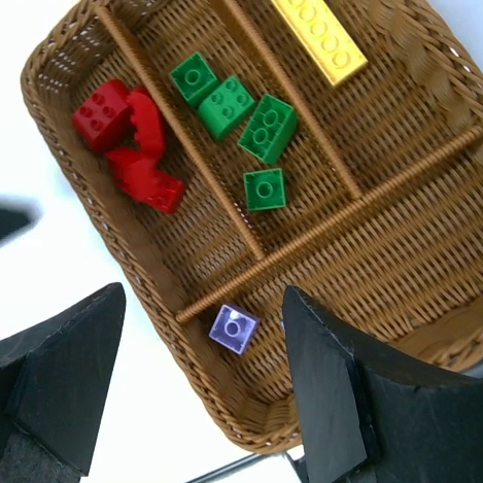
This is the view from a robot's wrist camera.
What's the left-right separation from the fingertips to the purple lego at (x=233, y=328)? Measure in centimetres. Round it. right by 2cm
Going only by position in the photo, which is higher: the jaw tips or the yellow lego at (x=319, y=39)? the yellow lego at (x=319, y=39)
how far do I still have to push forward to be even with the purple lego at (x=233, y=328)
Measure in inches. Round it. ~3in
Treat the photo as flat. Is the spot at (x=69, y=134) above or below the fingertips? above
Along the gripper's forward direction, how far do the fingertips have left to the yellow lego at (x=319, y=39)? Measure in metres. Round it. ~0.25m
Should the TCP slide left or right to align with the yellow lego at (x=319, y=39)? right
